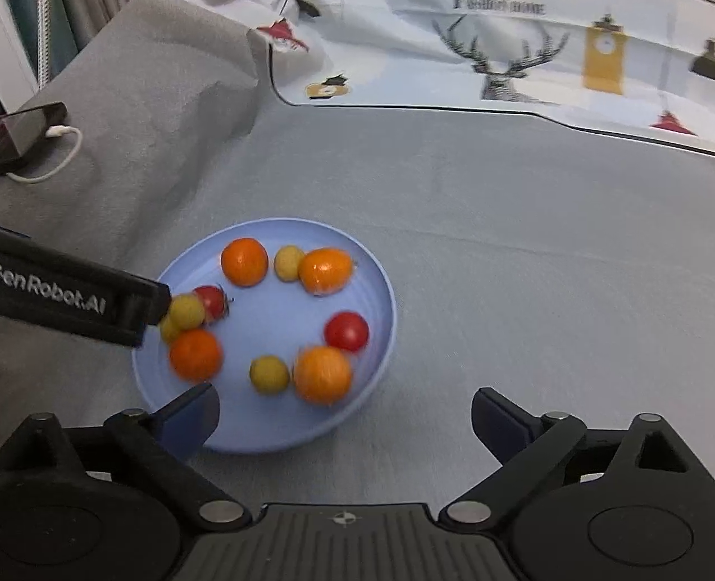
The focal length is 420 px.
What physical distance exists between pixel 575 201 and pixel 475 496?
1.239 ft

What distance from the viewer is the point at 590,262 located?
321 millimetres

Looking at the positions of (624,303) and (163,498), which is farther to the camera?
(624,303)

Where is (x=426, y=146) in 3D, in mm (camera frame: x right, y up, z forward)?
(75, 154, 431)

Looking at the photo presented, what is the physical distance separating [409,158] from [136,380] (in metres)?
0.330

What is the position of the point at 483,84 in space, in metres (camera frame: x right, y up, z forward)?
(0.170, 0.277, 0.501)

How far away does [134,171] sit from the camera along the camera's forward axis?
1.039 ft

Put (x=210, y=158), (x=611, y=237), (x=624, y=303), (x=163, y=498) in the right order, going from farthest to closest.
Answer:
(x=210, y=158), (x=611, y=237), (x=624, y=303), (x=163, y=498)

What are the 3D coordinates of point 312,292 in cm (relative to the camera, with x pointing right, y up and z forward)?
(-3.3, -0.1, 31.1)

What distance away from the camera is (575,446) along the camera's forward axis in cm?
7.5

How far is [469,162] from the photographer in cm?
40.9

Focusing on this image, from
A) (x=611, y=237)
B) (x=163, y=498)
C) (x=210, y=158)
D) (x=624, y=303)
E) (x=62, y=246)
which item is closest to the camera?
(x=163, y=498)

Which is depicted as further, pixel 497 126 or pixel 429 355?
pixel 497 126

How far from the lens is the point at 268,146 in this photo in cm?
45.4

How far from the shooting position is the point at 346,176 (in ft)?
1.355

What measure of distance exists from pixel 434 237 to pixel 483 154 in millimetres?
134

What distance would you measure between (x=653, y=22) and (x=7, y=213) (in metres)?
0.730

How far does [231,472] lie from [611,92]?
623 mm

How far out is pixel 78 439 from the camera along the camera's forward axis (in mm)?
76

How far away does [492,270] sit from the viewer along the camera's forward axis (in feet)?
1.075

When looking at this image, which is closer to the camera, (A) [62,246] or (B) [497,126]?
(A) [62,246]

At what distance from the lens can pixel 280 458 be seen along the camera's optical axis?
0.827 ft

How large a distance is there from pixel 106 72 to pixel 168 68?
0.064 meters
